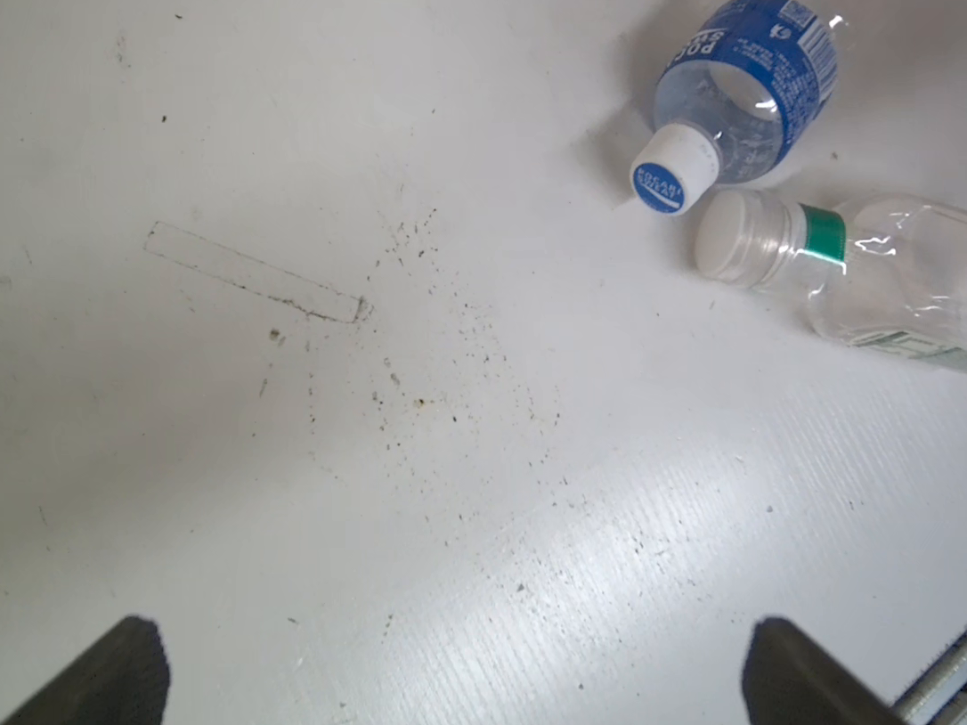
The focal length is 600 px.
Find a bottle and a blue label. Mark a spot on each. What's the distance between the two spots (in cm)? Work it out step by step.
Bottle: pixel (954, 289), depth ≈ 25.0 cm
Blue label: pixel (765, 34), depth ≈ 24.1 cm
Gap in the image plane ≈ 12.8 cm
Depth gap = 25.0 - 24.1 = 0.9 cm
Distance = √(gap in the image plane² + depth gap²) = √(12.8² + 0.9²) = 12.8 cm
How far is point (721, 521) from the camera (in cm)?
26.9
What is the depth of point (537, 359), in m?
0.260
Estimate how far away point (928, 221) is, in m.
0.256
